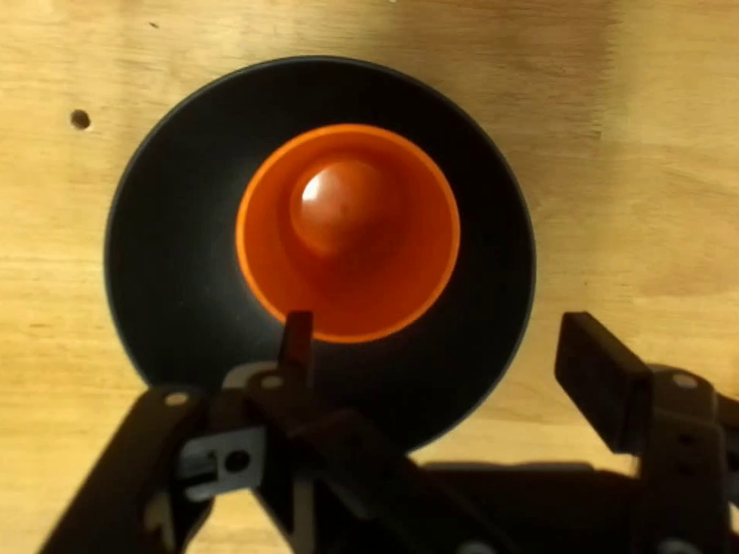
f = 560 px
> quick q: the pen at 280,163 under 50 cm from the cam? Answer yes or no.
I can't answer that: there isn't a pen in the photo.
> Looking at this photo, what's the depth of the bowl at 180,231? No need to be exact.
Looks like 25 cm.
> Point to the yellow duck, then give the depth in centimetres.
I can't find the yellow duck in this picture.
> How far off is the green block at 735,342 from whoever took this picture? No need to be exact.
I can't spot any green block.
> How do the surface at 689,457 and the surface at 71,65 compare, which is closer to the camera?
The surface at 689,457 is nearer.
